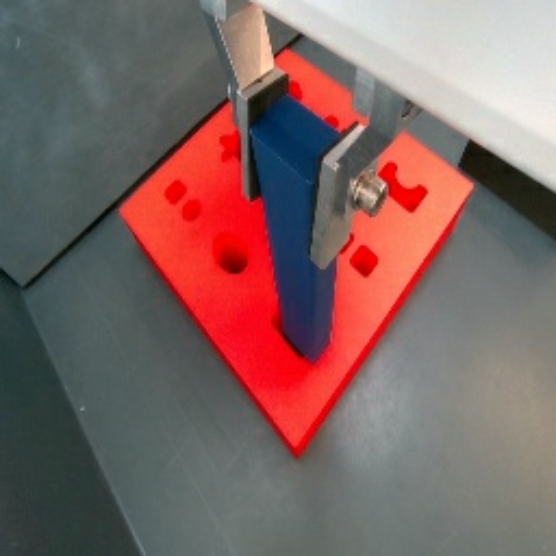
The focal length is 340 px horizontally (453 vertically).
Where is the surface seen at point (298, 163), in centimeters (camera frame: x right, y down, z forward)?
(1.0, -3.2, 12.5)

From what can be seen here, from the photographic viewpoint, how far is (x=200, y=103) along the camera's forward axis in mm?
405

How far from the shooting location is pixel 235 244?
30.6cm

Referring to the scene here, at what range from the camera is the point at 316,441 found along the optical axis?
275 millimetres

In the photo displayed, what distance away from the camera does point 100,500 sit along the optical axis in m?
0.26

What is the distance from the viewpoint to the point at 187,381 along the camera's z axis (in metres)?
0.30

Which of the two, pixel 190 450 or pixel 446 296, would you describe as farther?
pixel 446 296

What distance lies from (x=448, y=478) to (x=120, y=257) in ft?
1.11

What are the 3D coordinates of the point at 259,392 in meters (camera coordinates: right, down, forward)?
(-0.009, 0.060, 0.244)

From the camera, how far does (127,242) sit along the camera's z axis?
14.34 inches

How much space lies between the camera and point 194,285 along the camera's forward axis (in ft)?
0.92

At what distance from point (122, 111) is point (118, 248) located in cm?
11.3

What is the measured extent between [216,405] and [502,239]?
0.965 ft

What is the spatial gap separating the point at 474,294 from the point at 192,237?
25.8 centimetres

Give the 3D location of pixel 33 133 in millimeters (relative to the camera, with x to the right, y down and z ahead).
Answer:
(-237, -110, 335)

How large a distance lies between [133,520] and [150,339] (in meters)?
0.11

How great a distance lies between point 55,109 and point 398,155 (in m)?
0.34

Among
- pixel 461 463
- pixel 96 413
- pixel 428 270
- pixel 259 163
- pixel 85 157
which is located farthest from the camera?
pixel 85 157

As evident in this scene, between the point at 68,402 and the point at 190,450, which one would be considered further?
the point at 68,402

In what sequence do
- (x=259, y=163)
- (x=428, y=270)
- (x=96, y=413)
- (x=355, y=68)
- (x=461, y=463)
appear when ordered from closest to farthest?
(x=259, y=163) < (x=461, y=463) < (x=96, y=413) < (x=428, y=270) < (x=355, y=68)

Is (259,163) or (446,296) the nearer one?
(259,163)

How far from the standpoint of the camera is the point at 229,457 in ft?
0.91

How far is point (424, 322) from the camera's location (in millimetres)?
303
